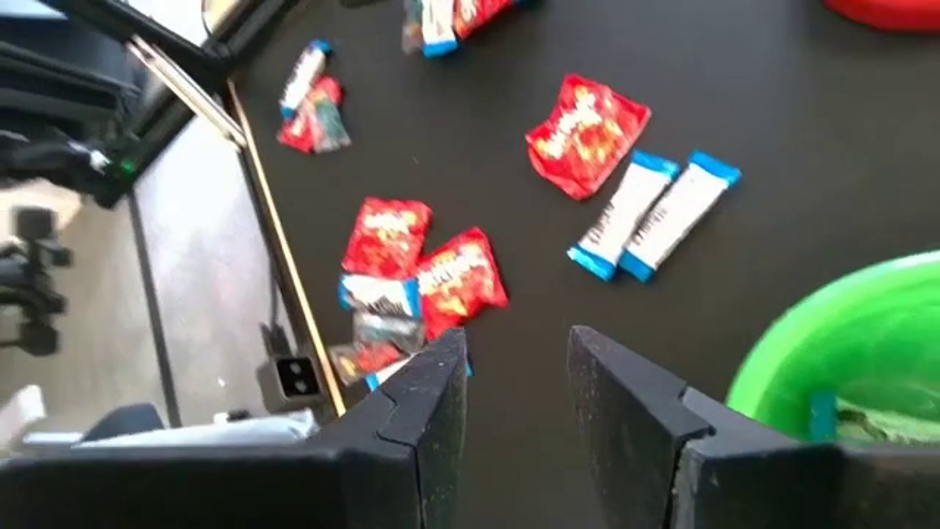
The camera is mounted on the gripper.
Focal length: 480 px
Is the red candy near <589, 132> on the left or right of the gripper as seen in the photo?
right
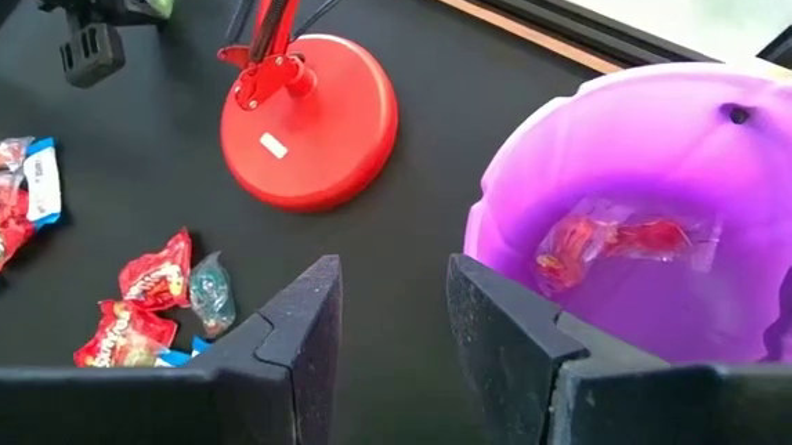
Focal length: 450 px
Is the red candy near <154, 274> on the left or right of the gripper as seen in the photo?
left
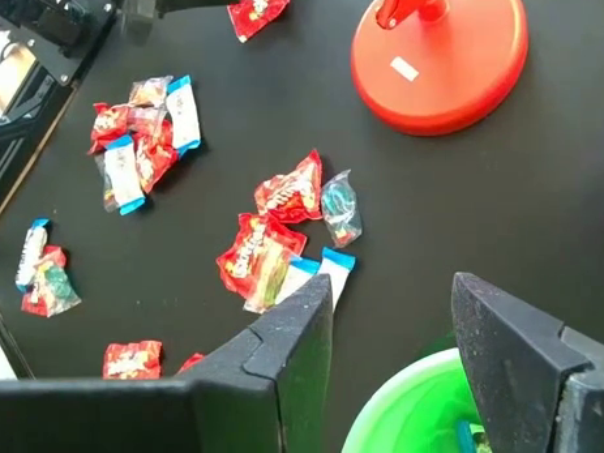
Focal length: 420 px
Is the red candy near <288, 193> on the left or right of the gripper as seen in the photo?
left
